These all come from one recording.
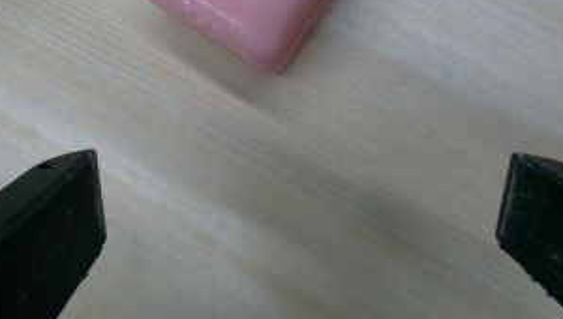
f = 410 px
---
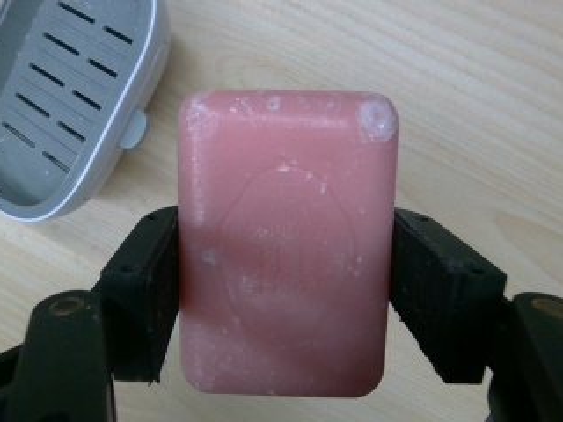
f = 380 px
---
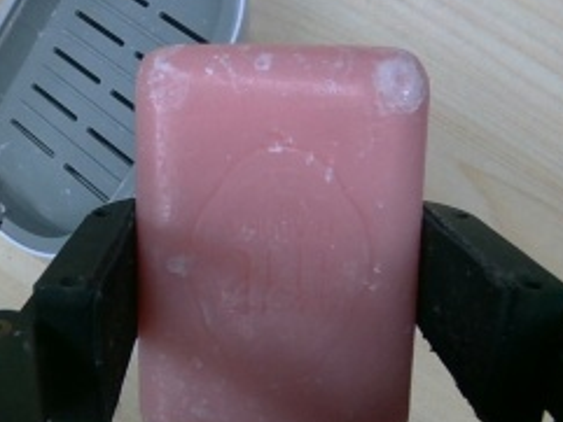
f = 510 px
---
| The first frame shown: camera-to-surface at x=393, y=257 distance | 137 millimeters |
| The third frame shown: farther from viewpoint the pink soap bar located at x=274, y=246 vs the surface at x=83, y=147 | the surface at x=83, y=147 |
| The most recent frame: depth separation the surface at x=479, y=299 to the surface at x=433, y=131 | 139 millimeters |
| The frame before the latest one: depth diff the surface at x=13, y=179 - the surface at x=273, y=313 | 88 millimeters |
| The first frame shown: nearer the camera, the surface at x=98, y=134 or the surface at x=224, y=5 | the surface at x=224, y=5 |
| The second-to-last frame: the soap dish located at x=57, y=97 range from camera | 175 millimeters |
